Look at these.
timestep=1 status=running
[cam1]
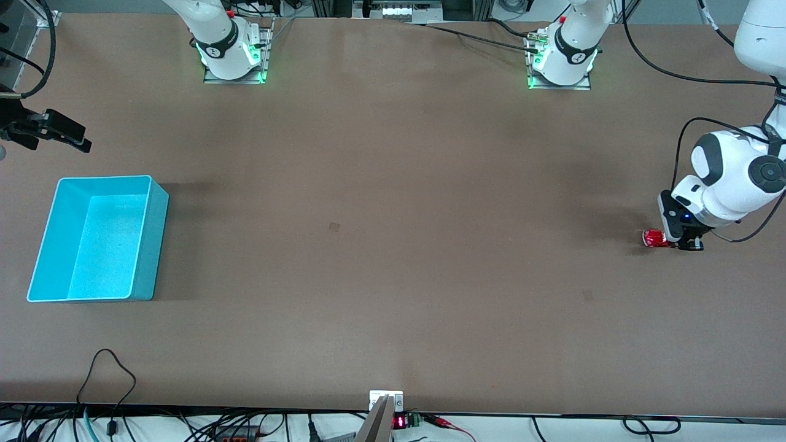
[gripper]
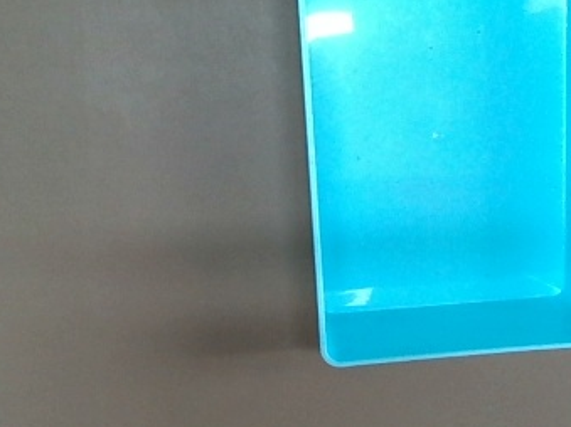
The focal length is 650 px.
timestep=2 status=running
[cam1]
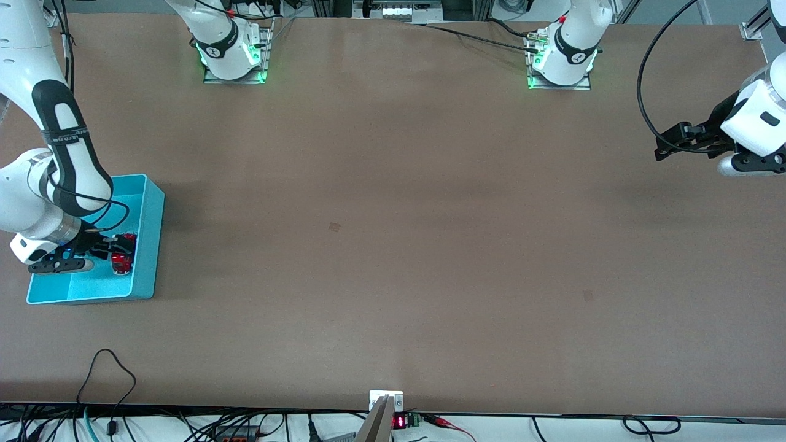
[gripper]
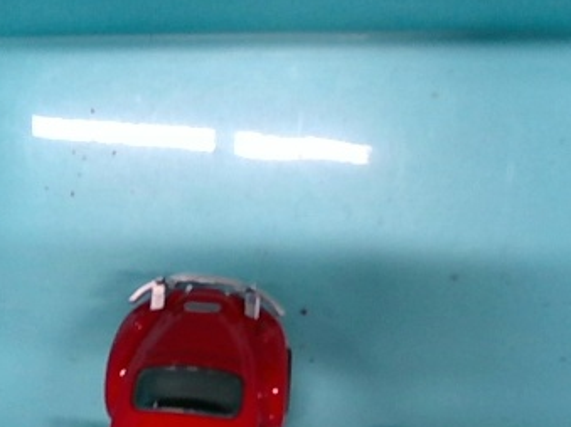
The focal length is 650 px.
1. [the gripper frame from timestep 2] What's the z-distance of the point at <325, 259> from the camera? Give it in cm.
The z-distance from the camera to the point at <325, 259> is 17.3 centimetres.
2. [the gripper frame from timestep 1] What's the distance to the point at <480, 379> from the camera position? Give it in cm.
The camera is separated from the point at <480, 379> by 59.6 centimetres.
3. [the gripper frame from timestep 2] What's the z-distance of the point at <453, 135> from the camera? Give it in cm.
The image puts the point at <453, 135> at a depth of 17.4 centimetres.
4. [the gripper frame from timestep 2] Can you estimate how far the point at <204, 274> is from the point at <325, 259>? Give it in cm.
The distance from the point at <325, 259> to the point at <204, 274> is 3.2 centimetres.
